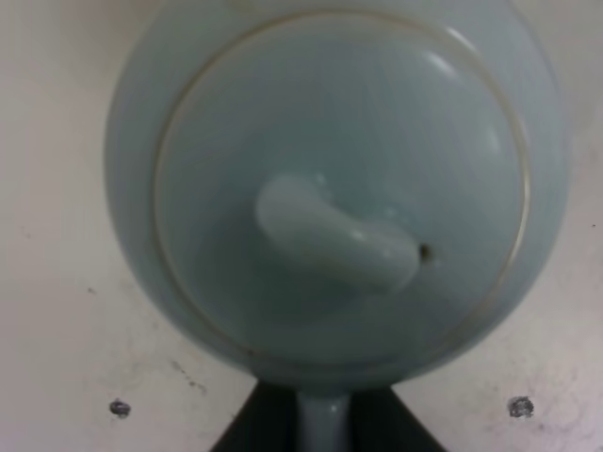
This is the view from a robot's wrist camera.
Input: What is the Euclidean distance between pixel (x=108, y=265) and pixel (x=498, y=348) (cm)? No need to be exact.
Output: 19 centimeters.
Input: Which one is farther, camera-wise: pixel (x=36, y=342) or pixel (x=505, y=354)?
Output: Pixel (x=36, y=342).
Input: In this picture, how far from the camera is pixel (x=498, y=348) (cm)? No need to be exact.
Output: 25 centimeters.
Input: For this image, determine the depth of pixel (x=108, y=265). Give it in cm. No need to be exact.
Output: 28 centimeters.
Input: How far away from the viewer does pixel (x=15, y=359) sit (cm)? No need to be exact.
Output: 30 centimeters.
